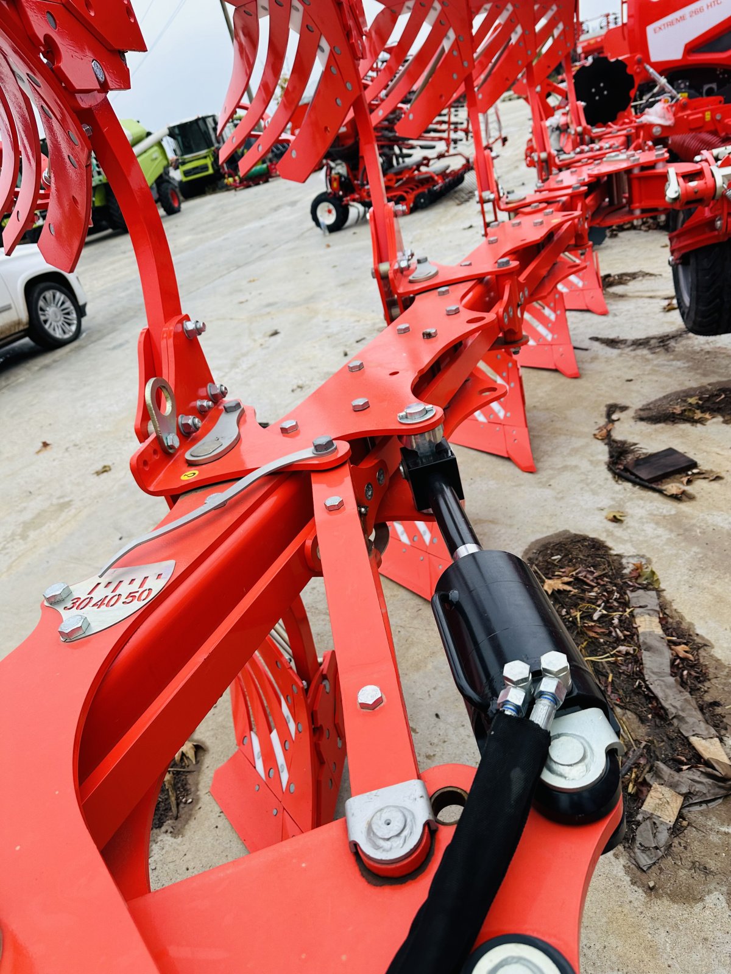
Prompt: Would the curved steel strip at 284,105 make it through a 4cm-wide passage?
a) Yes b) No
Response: b) No

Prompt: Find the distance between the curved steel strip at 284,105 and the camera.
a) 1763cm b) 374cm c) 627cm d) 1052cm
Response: b) 374cm

